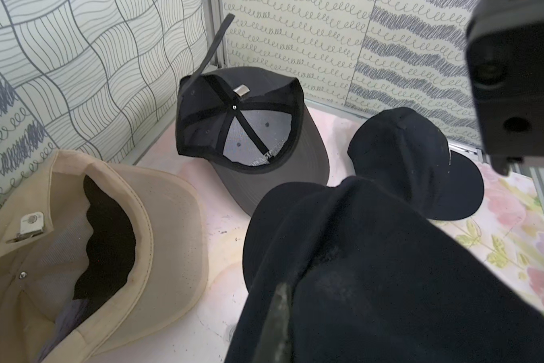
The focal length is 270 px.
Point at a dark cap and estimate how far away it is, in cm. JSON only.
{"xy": [400, 154], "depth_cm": 41.3}
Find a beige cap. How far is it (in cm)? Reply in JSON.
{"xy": [6, 300], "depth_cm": 30.0}
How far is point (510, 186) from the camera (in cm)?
51.8
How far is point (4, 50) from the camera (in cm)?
27.7
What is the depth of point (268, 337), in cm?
7.0
